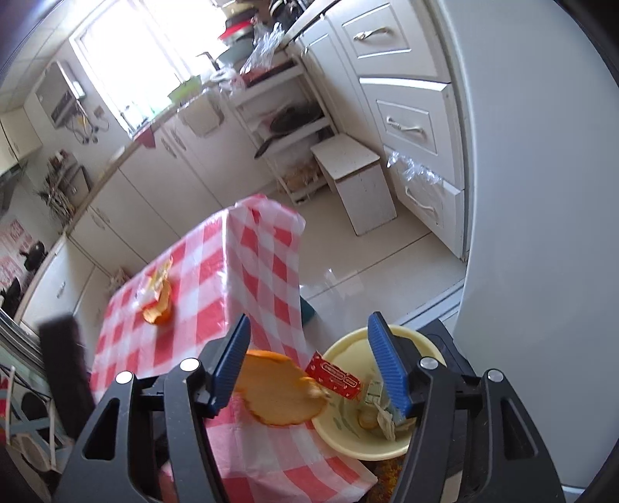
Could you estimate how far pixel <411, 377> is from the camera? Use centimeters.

I'd estimate 7.0 centimeters.

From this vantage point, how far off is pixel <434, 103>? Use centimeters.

It's roughly 31.0 centimeters from the lens.

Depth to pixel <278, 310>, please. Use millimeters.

About 475 millimeters from the camera.

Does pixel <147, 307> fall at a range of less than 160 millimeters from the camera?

no

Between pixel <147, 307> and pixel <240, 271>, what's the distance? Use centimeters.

I get 21.0 centimeters.

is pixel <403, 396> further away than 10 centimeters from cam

no

